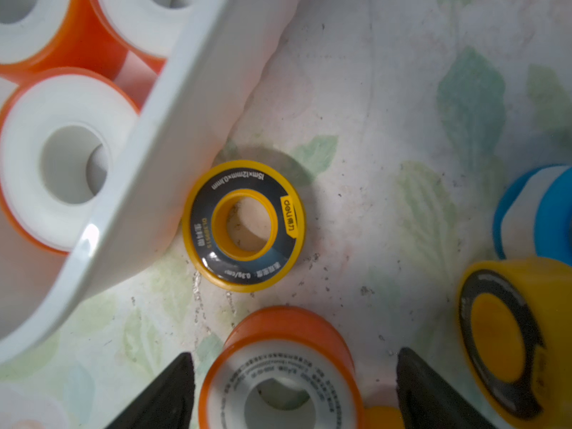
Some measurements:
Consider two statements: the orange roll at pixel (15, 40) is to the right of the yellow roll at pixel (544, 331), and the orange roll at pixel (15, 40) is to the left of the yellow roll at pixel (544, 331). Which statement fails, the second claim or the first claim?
the first claim
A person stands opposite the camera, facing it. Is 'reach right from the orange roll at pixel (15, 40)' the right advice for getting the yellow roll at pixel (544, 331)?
no
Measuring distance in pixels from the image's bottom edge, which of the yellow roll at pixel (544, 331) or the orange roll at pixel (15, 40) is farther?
the orange roll
